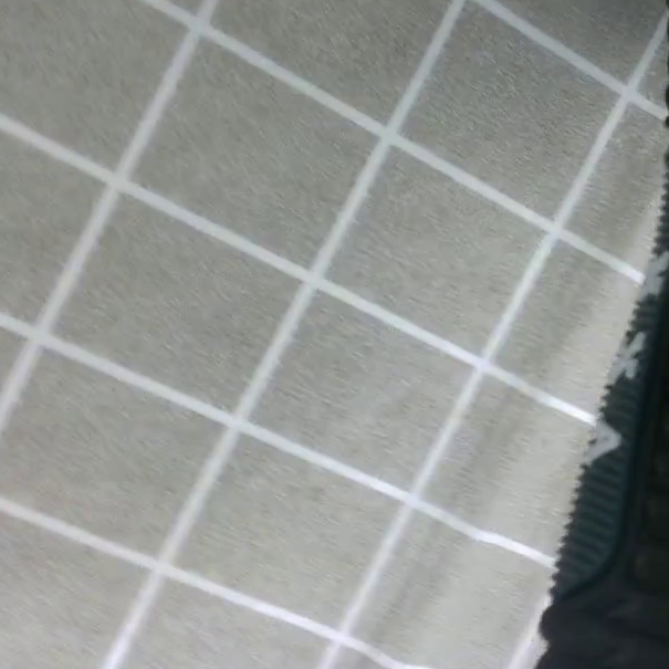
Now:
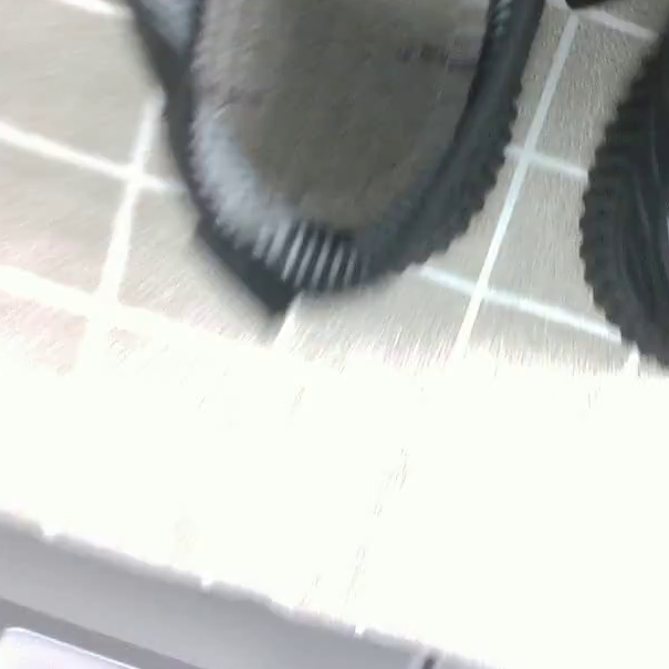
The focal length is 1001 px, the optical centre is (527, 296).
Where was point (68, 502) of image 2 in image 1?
out of view
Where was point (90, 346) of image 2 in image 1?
out of view
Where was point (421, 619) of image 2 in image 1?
out of view
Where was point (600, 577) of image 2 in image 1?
out of view
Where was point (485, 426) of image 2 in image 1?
out of view
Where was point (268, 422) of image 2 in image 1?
out of view
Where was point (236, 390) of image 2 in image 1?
out of view
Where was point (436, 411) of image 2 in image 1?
out of view
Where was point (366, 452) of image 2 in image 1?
out of view
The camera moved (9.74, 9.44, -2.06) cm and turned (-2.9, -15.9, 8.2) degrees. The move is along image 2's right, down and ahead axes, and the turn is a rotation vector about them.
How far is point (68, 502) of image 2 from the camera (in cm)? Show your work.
In image 1: out of view, so can't triangulate
Depth by eye ~ 30.7 cm
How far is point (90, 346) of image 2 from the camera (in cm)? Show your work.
In image 1: out of view, so can't triangulate
Depth by eye ~ 29.8 cm
